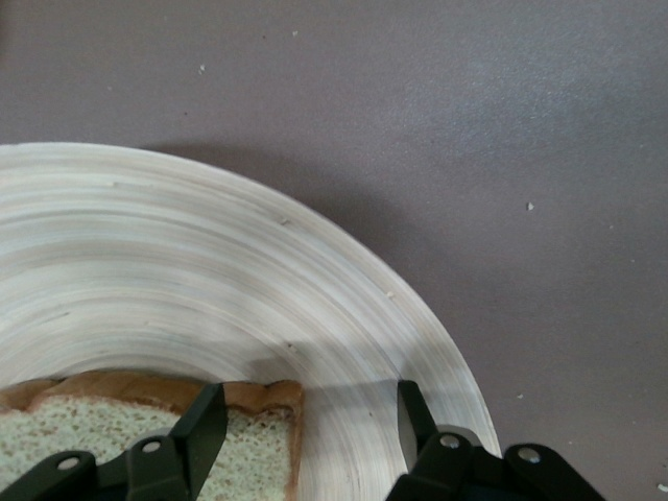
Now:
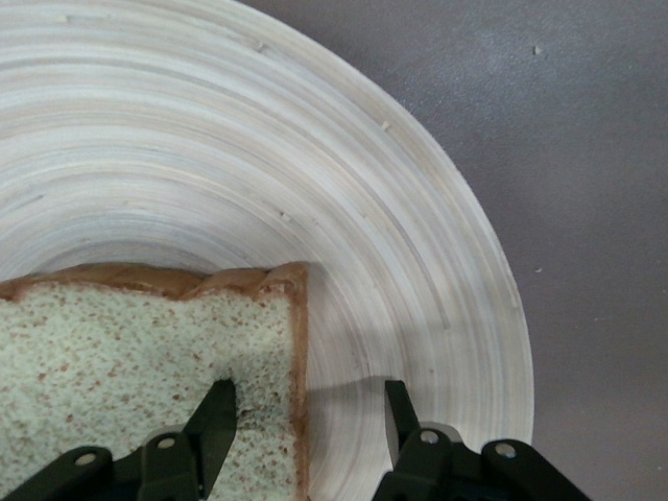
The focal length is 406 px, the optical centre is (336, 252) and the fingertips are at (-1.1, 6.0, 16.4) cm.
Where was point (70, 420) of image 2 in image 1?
out of view
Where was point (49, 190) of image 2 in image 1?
[75, 308]
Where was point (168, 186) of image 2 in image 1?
[187, 312]
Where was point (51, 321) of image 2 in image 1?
[61, 431]
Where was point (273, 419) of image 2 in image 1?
out of view
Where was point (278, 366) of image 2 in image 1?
[274, 481]
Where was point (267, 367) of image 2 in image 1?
[263, 481]
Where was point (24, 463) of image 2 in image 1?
out of view
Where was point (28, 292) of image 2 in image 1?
[42, 404]
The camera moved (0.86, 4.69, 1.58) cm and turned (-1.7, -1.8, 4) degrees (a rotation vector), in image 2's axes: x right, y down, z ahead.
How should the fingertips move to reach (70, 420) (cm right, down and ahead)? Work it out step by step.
In image 1: out of view, so can't triangulate
Estimated depth ≈ 15.6 cm
Right of the camera ≈ -10.4 cm
Down from the camera ≈ 6.6 cm
From the fingertips = (right, down, depth) - fingertips = (-10.4, 6.6, 15.6) - (-1.1, 6.0, 16.4) = (-9.3, 0.6, -0.8) cm
Between the fingers? no
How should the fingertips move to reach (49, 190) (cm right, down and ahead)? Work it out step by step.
In image 1: (75, 308)
Lens distortion: small
Corrected for the turn = (75, 308) rotated by (1.7, 1.8, -4) degrees = (98, 312)
Parallax in y = 312 - 190 = 122 px
Pixels from centre = 312 - 252 = 60 px
Depth = (focal length · move down - pixels from centre · move ahead) / parallax = (406 · 4.69 - 60 · 1.58) / 122 = (1904.14 - 94.8) / 122 = 1809.34 / 122 = 14.8 cm
Right of the camera = (x - centre x) · depth / focal length = (49 - 336) · 14.8 / 406 = -10.5 cm
Down from the camera = (y - centre y) · depth / focal length = (190 - 252) · 14.8 / 406 = -2.3 cm
From the fingertips = (right, down, depth) - fingertips = (-10.5, -2.3, 14.8) - (-1.1, 6.0, 16.4) = (-9.4, -8.3, -1.6) cm
Between the fingers? no
